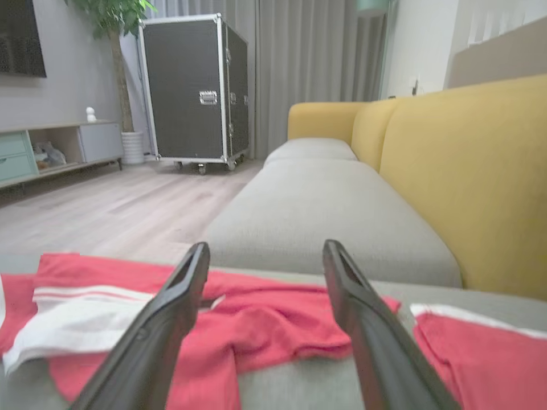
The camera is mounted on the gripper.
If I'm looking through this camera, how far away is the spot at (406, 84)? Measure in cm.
approximately 225.1 centimeters
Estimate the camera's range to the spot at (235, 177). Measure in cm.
approximately 263.6 centimeters
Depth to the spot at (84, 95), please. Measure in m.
approximately 2.750 meters
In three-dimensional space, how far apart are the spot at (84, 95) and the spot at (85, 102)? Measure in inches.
approximately 2.5 inches
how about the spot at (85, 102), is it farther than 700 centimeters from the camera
no
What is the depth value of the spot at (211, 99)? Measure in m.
approximately 2.469 meters
